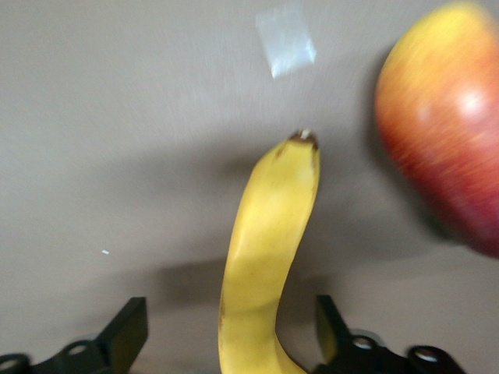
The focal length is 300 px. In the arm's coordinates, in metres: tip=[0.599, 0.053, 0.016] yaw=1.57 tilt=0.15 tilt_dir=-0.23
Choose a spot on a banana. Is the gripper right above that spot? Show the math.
Banana: pixel (269, 250)
Going straight down, the gripper lands at: (232, 304)
Error right in the picture: about 0.019 m
Error up in the picture: about 0.037 m
Picture right, in the arm's axes = (cos(yaw), sin(yaw)) = (cos(1.57), sin(1.57)) = (0.001, 1.000)
Picture up, in the arm's axes = (-sin(yaw), cos(yaw)) = (-1.000, 0.001)
Move = error right * picture right + error up * picture up = 0.019 * (0.001, 1.000) + 0.037 * (-1.000, 0.001) = (-0.037, 0.019) m
Target = tip + move = (0.599, 0.053) + (-0.037, 0.019) = (0.562, 0.072) m
Length of the move = sqrt((-0.037)^2 + 0.019^2) = 0.042 m
Lined up (within 0.02 m)? 0.042 >= 0.02, so no
